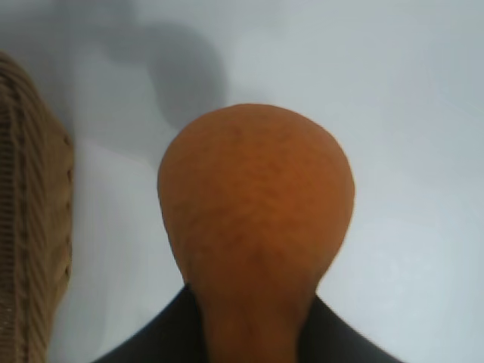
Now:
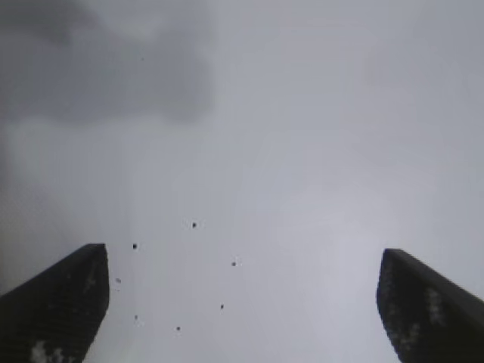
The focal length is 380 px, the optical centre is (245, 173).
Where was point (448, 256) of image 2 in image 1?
out of view
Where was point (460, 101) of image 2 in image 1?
out of view
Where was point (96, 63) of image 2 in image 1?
out of view
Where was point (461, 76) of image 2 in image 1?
out of view
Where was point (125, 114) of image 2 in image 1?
out of view
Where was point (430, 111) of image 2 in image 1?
out of view
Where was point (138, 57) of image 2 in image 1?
out of view
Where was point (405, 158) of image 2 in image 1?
out of view
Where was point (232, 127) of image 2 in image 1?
out of view
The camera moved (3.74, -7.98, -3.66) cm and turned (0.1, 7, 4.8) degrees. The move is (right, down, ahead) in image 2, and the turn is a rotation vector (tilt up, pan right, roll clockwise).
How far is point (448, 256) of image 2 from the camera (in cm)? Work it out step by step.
In image 1: out of view, so can't triangulate
Depth by eye ≈ 29.7 cm
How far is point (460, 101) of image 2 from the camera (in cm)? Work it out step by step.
In image 1: out of view, so can't triangulate
Depth by eye ≈ 28.4 cm
